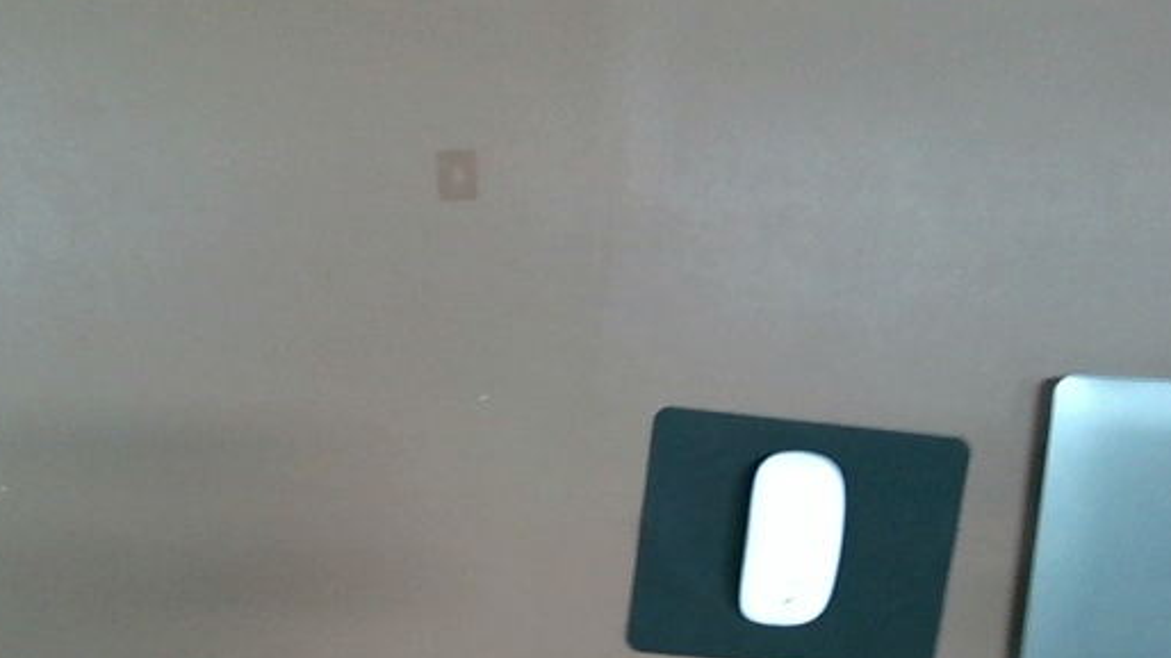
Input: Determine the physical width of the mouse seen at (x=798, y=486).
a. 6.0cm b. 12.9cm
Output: a. 6.0cm
